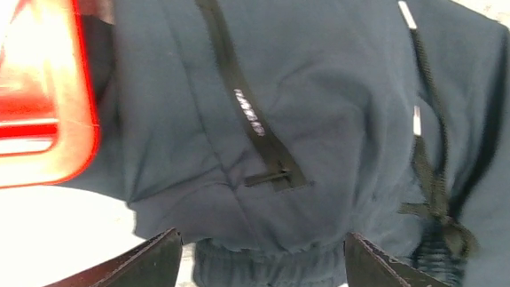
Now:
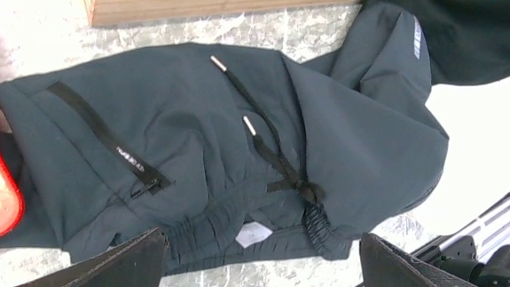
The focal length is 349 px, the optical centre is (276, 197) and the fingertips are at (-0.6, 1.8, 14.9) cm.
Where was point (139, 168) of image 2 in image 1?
[257, 129]
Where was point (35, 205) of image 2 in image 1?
[112, 141]
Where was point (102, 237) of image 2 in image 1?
[186, 221]
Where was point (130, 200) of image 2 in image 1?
[241, 184]
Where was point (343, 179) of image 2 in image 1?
out of view
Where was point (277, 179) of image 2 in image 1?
[415, 200]
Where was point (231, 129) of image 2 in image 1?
[402, 123]
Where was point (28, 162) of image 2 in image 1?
[121, 75]
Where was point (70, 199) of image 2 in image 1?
[157, 143]
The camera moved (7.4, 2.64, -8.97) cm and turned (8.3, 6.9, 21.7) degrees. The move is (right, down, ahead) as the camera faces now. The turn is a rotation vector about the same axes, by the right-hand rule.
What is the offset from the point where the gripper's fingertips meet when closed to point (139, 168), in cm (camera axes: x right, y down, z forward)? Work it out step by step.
Match in image 1: (257, 129)
Lens distortion: small
Corrected for the turn = (257, 129) rotated by (-8.3, -6.9, -21.7) degrees = (201, 198)
Disparity in x = 201 - 139 = 62 px
Pixels from centre = 201 - 276 = -75 px
Depth = (focal length * move right - pixels from centre * move ahead) / disparity = (349 * 7.4 - (-75) * (-8.97)) / 62 = (2582.6 - 672.75) / 62 = 1909.85 / 62 = 30.8 cm
Right of the camera = (x - centre x) * depth / focal length = (139 - 276) * 30.8 / 349 = -12.1 cm
Down from the camera = (y - centre y) * depth / focal length = (168 - 197) * 30.8 / 349 = -2.6 cm
Offset = (right, down, depth) - fingertips = (-12.1, -2.6, 30.8) - (-0.6, 1.8, 14.9) = (-11.5, -4.4, 15.9) cm
If I closed now, would that point be between the fingertips? no
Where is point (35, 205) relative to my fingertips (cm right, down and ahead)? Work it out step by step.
Match in image 1: (112, 141)
Lens distortion: small
Corrected for the turn = (112, 141) rotated by (-8.3, -6.9, -21.7) degrees = (58, 266)
Disparity in y = 266 - 205 = 61 px
Pixels from centre = 266 - 197 = 69 px
Depth = (focal length * move down - pixels from centre * move ahead) / disparity = (349 * 2.64 - 69 * (-8.97)) / 61 = (921.36 - (-618.93)) / 61 = 1540.29 / 61 = 25.3 cm
Right of the camera: about -17.7 cm
Down from the camera: about 0.6 cm
Offset = (right, down, depth) - fingertips = (-17.7, 0.6, 25.3) - (-0.6, 1.8, 14.9) = (-17.1, -1.2, 10.4) cm
If I closed now, would that point be between the fingertips? no
